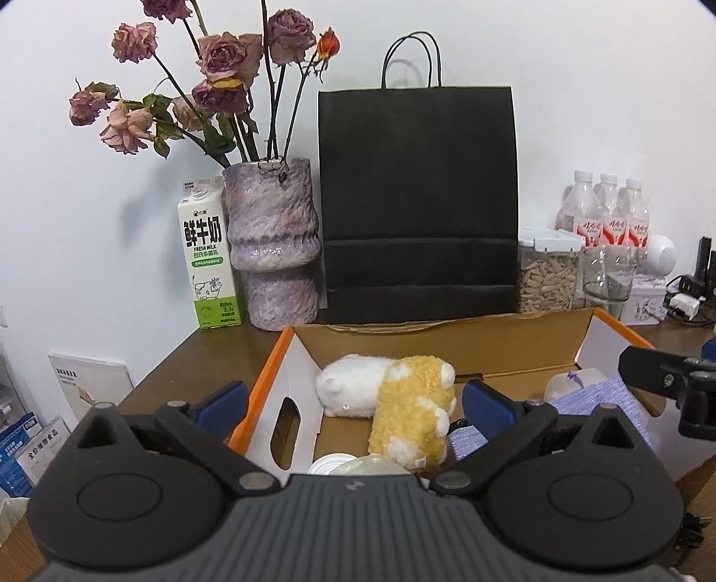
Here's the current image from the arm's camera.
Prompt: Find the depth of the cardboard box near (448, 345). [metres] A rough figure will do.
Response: Roughly 0.32 m

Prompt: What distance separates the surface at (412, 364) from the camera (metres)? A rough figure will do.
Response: Roughly 0.26 m

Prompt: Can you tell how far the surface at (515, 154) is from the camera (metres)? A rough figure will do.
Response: Roughly 0.36 m

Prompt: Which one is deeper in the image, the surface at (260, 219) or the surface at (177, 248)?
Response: The surface at (177, 248)

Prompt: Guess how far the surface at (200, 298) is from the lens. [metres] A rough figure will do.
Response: Roughly 0.49 m

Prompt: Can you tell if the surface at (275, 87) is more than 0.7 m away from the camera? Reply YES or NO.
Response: NO

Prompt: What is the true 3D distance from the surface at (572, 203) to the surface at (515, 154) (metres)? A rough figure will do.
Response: Roughly 0.17 m

